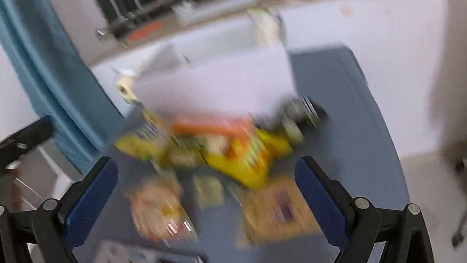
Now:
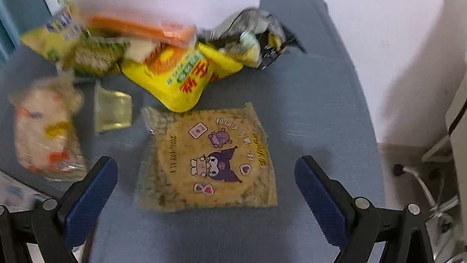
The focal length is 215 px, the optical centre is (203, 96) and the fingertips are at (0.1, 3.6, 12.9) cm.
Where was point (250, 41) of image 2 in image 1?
[292, 129]
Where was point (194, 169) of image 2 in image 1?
[270, 221]
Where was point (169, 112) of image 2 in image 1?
[248, 187]
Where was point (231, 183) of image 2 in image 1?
[293, 224]
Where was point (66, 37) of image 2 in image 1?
[158, 144]
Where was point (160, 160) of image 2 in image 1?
[248, 219]
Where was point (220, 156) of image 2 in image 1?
[284, 210]
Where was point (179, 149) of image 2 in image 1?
[259, 210]
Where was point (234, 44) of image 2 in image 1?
[282, 131]
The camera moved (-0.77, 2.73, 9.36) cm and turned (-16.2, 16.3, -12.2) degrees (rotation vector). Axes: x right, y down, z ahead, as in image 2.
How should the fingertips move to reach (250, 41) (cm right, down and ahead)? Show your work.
Same point in image 1: (292, 129)
Lens distortion: too large to triangulate
Depth by eye ~ 17.9 cm
Right of the camera ~ 4.0 cm
Down from the camera ~ -4.8 cm
From the fingertips = (right, down, depth) - fingertips = (4.0, -4.8, 17.9) - (0.1, 3.6, 12.9) = (3.9, -8.4, 5.0) cm
Would the fingertips close on that exact spot? no
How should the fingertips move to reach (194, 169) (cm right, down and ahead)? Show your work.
Same point in image 1: (270, 221)
Lens distortion: too large to triangulate
Depth by eye ~ 14.1 cm
Right of the camera ~ -0.6 cm
Down from the camera ~ 5.0 cm
From the fingertips = (right, down, depth) - fingertips = (-0.6, 5.0, 14.1) - (0.1, 3.6, 12.9) = (-0.7, 1.4, 1.2) cm
Would the fingertips close on that exact spot? maybe
